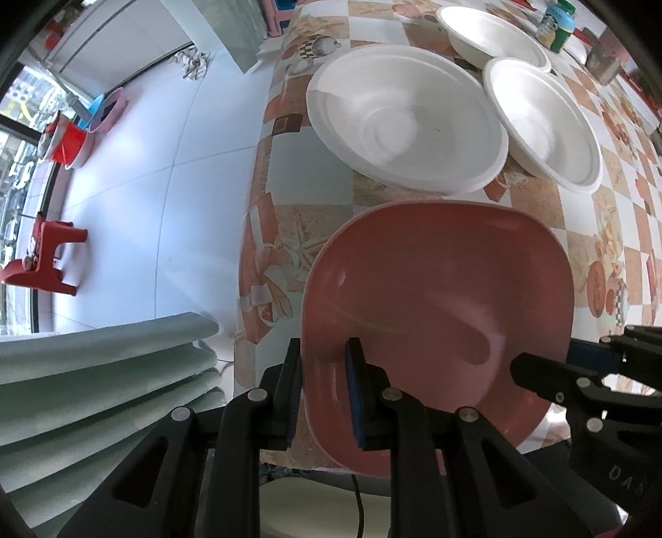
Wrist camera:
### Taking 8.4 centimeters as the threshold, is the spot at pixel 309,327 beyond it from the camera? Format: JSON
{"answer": true}

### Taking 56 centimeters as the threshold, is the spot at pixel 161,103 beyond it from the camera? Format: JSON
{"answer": true}

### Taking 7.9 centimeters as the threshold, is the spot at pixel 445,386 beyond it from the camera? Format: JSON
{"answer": true}

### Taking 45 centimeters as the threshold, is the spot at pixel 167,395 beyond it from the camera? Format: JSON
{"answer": true}

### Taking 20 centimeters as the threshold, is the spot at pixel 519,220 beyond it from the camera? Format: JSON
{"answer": false}

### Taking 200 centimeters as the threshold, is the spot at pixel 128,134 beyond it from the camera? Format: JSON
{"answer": false}

